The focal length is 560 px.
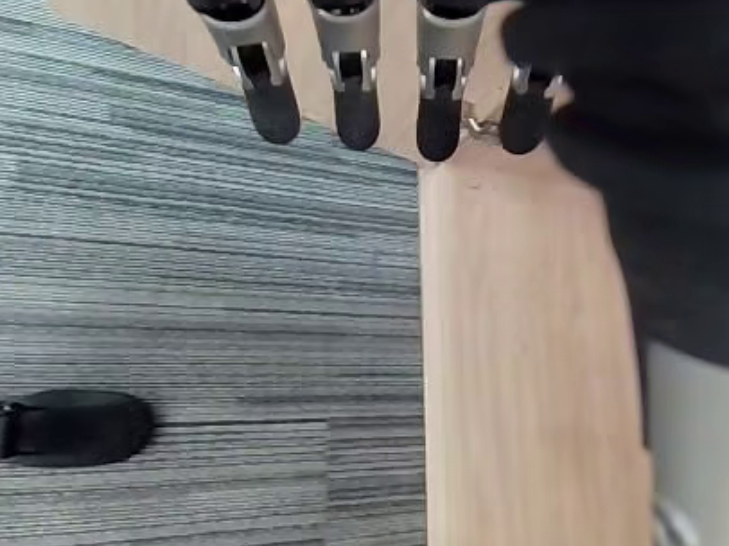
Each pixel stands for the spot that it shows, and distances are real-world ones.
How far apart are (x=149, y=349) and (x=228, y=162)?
0.625 ft

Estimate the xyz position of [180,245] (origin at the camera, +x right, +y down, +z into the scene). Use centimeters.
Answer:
(-16.9, -2.6, 51.9)

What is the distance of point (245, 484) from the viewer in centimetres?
49.4

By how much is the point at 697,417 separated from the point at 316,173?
521 mm

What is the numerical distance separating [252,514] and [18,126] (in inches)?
15.58

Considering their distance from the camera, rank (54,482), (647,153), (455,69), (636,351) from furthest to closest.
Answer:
(54,482), (455,69), (636,351), (647,153)

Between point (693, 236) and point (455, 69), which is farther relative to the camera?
point (455, 69)

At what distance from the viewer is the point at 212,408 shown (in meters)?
0.50

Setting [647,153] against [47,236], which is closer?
[647,153]

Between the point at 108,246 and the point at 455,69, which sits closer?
the point at 455,69

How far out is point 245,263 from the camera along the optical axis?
533mm

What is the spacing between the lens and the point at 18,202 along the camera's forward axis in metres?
0.49

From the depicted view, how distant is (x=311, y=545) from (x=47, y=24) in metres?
0.53

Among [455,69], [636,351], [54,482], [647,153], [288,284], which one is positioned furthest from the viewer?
[288,284]

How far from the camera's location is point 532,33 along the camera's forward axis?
6.6 cm

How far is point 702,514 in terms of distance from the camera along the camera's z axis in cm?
8.4

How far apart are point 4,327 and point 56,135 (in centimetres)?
17.3

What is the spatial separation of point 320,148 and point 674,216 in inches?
21.17

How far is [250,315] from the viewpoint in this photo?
525 millimetres

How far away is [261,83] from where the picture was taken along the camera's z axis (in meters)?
0.15

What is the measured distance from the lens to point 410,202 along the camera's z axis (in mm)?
605

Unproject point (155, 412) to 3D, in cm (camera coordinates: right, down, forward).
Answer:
(-17.8, 11.9, 48.5)

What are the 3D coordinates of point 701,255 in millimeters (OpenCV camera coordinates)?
(40, -2, 67)
